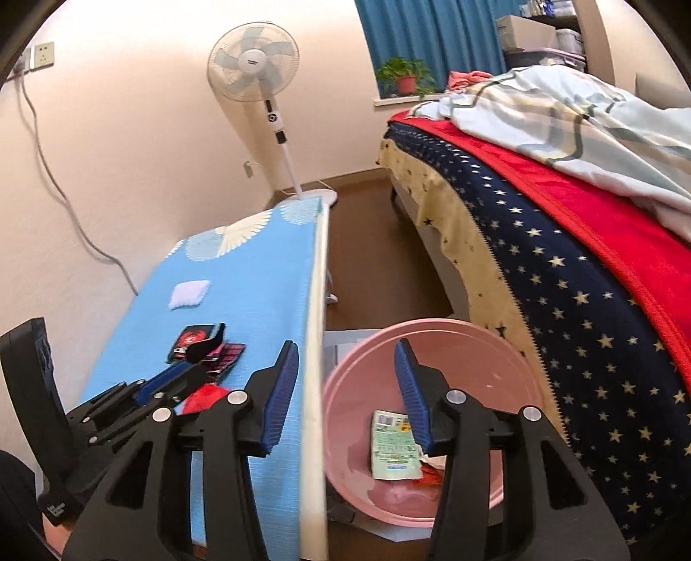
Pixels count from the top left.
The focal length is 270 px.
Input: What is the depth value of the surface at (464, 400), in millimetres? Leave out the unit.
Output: 73
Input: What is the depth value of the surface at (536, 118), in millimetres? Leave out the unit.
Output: 283
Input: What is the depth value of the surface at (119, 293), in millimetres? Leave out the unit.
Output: 440
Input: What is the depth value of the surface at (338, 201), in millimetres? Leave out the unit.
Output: 1446
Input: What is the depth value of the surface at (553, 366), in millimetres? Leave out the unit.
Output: 186
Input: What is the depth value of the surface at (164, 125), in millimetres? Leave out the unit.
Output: 597
